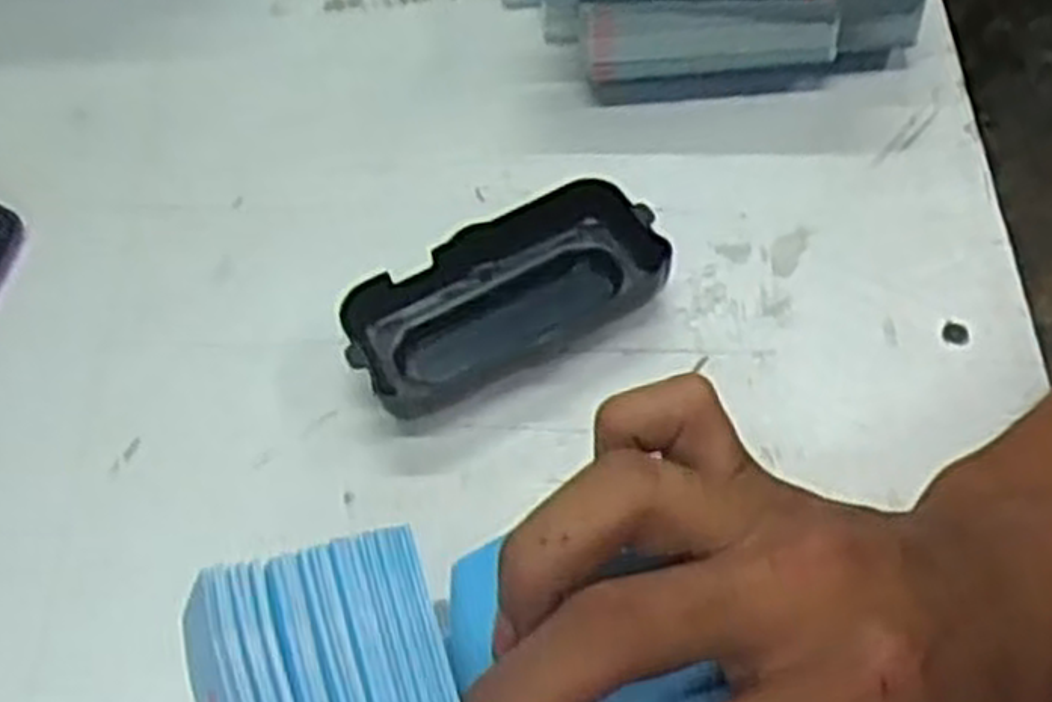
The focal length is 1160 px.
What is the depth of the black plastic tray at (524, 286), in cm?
40.2
